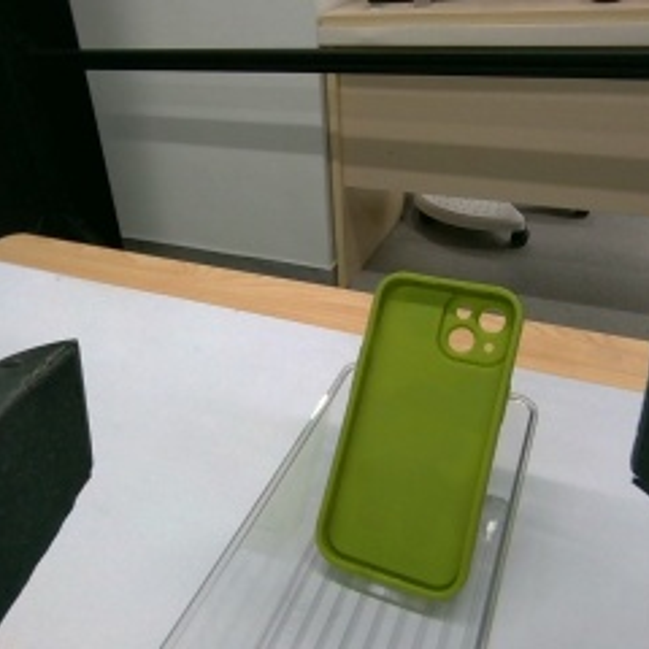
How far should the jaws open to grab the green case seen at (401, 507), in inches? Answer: about 2.9 in
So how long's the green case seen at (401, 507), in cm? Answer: about 15.1 cm
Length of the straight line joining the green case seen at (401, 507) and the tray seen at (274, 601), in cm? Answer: about 7.6 cm
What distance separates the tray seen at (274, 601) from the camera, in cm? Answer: about 28.2 cm
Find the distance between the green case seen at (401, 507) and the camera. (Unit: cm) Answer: about 28.7 cm
